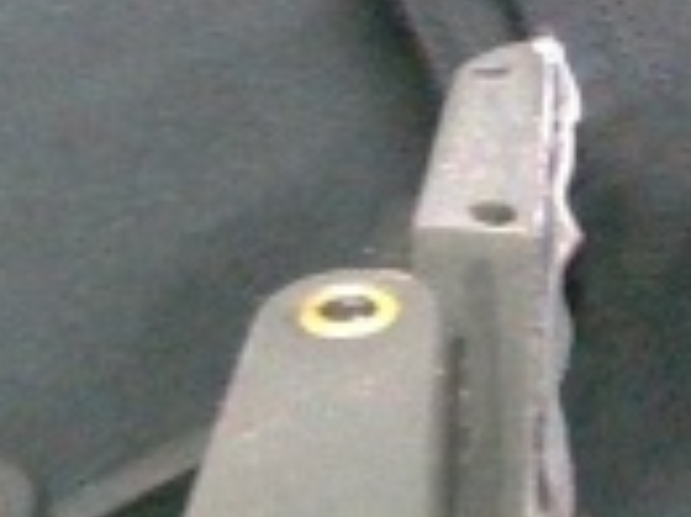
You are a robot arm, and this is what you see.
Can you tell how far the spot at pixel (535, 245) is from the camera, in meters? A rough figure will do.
0.08 meters.
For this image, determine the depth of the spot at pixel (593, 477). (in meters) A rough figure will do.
0.12 meters.
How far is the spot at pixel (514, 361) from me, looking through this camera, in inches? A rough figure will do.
3 inches.
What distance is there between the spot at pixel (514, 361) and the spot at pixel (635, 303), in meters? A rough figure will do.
0.05 meters.
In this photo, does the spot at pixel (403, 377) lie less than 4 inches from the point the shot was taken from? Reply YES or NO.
YES.
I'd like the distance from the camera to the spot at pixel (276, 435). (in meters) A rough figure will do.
0.07 meters.
